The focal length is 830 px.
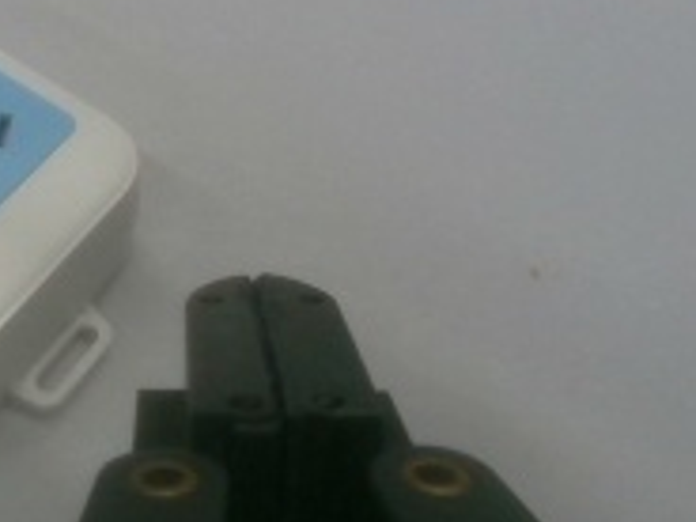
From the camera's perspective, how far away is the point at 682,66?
0.244m

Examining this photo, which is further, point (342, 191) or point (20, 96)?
point (342, 191)

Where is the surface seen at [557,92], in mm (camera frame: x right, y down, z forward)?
(52, -43, 226)

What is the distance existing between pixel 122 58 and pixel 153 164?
32 millimetres

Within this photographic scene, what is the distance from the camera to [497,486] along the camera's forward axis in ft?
0.244

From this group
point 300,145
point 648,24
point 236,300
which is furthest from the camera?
point 648,24

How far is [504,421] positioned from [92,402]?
82 millimetres

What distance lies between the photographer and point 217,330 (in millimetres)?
97

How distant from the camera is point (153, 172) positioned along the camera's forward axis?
0.588 feet

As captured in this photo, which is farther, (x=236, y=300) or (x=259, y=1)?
(x=259, y=1)

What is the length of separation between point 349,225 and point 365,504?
0.381 ft

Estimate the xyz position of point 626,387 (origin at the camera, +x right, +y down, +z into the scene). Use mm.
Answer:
(56, 27, 185)

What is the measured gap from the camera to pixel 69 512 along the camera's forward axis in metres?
0.138

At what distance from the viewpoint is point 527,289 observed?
0.629 ft

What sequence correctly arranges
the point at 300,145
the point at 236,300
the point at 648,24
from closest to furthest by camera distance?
1. the point at 236,300
2. the point at 300,145
3. the point at 648,24

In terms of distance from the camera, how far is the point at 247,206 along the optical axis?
0.596ft

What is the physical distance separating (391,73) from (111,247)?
0.095m

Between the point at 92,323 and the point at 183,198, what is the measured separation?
39 millimetres

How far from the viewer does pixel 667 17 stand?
25.3cm

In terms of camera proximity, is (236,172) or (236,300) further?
(236,172)

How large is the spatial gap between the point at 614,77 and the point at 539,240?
6.1cm

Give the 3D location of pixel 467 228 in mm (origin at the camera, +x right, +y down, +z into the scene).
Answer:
(26, -7, 196)

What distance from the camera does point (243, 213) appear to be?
18.1 cm
